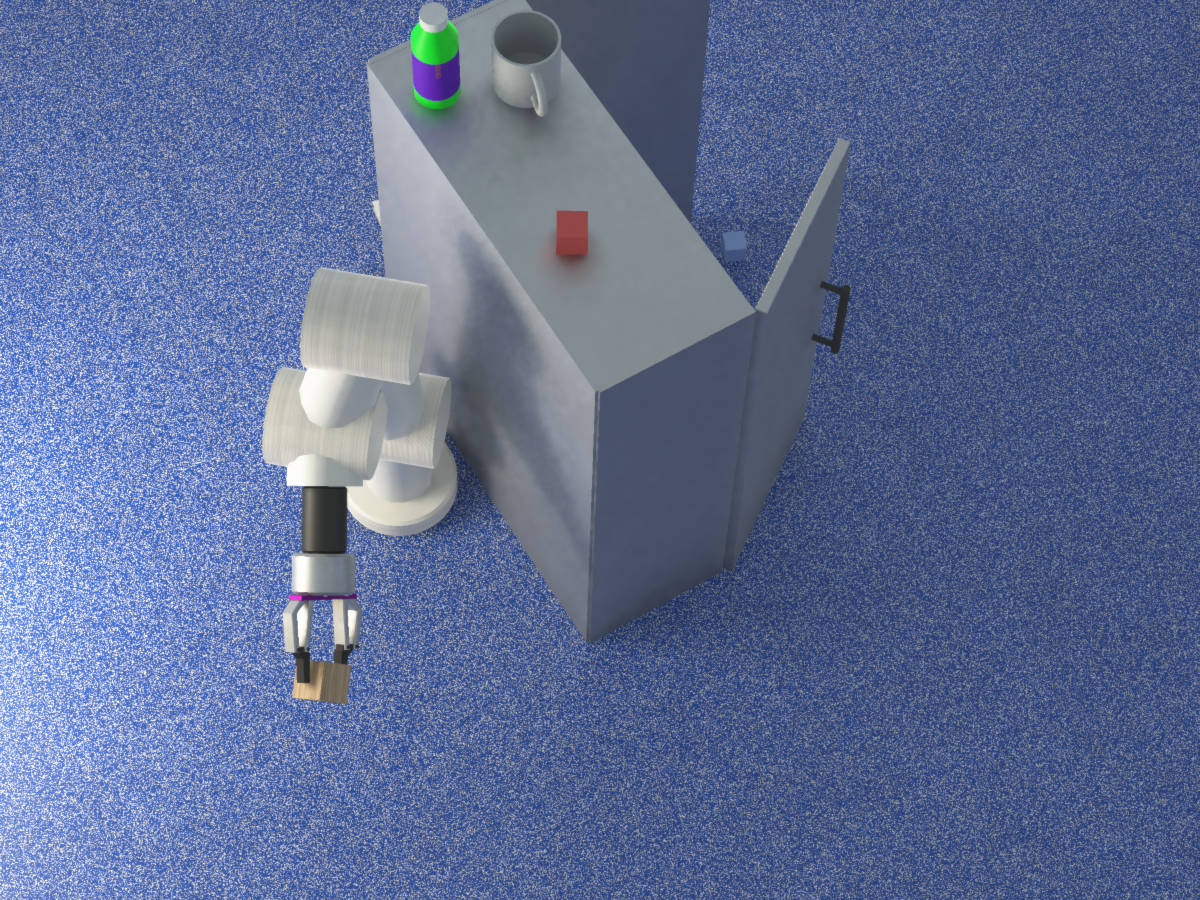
For this image, determine the depth of the cube at pixel [324, 683]. A rough figure will do. Say it as you would aloud. Answer: ten feet
Guess how far the block at pixel [734, 246] is from the lens. A rough figure will do. Say it as you would aloud. Answer: twelve feet
How far away does the spot at [445, 468] sit from the point where this was shot? A rough figure will do. Say it as you would aloud. Answer: eleven feet
What distance separates the bottle at pixel [435, 58] from the camera? A rough figure will do. Say it as you would aloud. Answer: ten feet
